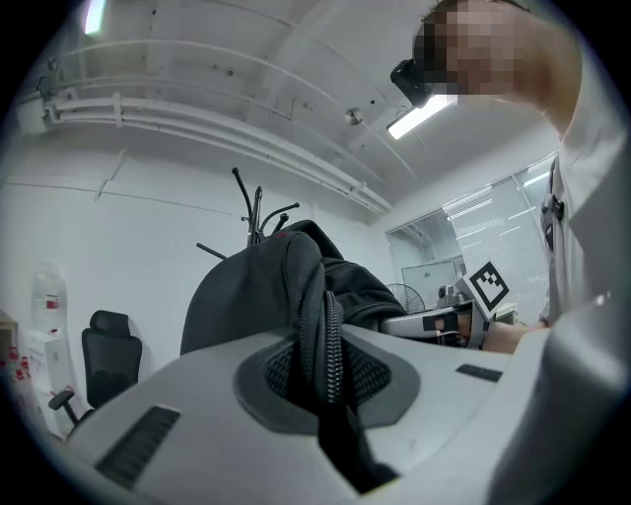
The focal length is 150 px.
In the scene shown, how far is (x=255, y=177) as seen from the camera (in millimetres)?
1703

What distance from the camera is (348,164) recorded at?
2392 mm

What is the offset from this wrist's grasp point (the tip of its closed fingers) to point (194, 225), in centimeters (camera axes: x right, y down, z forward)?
(-115.9, -28.5, 103.6)

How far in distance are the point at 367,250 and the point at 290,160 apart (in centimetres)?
187.4

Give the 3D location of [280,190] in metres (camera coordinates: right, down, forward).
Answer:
(-0.500, -0.788, 1.863)

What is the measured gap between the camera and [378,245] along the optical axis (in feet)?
8.66

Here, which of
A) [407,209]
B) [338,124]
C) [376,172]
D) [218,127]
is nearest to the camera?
[218,127]

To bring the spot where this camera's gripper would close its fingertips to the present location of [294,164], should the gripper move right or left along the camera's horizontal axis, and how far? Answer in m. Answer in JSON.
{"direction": "left", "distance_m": 0.276}

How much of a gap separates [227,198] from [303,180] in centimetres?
119.0

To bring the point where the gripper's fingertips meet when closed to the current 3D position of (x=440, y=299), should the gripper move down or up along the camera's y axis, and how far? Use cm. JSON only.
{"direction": "down", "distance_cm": 2.8}

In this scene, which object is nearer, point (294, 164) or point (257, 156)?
point (257, 156)

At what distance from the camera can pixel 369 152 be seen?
7.589ft

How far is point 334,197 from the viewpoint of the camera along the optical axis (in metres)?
2.48

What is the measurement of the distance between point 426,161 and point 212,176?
3.19m

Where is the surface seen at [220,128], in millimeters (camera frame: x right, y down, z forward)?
(-924, -1149, 1019)

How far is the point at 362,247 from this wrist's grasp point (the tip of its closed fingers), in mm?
2508

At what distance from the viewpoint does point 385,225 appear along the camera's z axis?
8.461ft

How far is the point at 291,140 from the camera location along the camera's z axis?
1.96 meters

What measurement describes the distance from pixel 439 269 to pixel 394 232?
1.05 metres

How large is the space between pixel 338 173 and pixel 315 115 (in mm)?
1068

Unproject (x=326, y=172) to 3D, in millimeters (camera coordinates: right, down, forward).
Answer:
(107, -976, 1729)

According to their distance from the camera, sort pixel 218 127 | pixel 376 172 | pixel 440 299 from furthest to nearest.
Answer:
pixel 376 172
pixel 218 127
pixel 440 299

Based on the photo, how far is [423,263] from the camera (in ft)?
7.66

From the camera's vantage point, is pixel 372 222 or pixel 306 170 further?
pixel 372 222

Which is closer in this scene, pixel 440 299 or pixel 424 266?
pixel 440 299

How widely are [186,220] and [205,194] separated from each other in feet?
1.14

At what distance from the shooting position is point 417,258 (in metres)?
2.40
